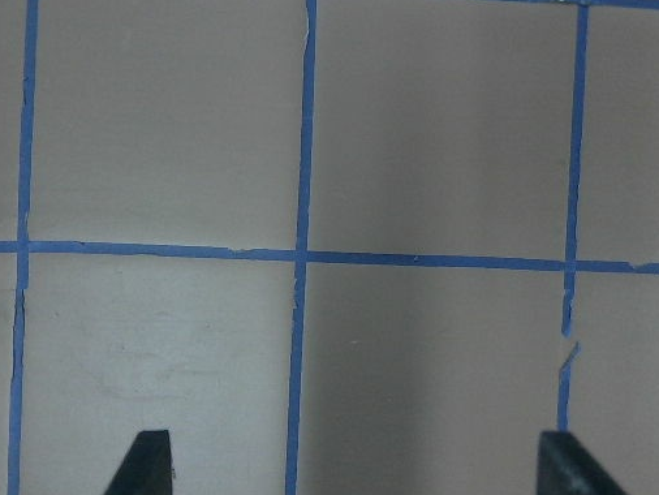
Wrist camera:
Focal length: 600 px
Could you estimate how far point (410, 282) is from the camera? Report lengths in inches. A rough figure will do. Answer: About 21 inches
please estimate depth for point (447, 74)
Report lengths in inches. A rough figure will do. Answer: About 21 inches
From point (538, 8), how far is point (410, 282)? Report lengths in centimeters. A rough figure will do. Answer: About 27 centimeters
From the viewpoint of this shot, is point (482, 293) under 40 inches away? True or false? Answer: True
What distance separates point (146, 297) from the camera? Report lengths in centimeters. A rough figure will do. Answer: About 52 centimeters
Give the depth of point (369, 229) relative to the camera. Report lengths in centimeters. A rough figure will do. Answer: About 53 centimeters
